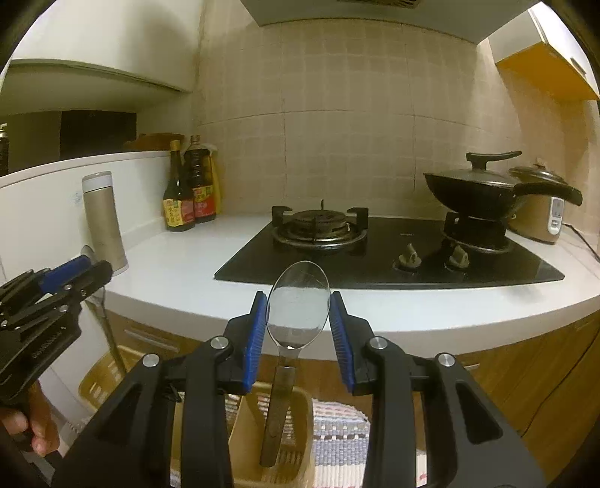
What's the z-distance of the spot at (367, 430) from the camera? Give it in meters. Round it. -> 0.19 meters
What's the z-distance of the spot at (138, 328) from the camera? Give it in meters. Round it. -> 0.32 meters
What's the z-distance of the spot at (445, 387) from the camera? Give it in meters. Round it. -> 0.05 meters
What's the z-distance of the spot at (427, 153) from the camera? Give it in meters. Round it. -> 0.66 meters
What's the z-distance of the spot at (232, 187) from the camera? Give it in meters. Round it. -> 0.81 meters
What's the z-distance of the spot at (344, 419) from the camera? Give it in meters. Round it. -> 0.22 meters
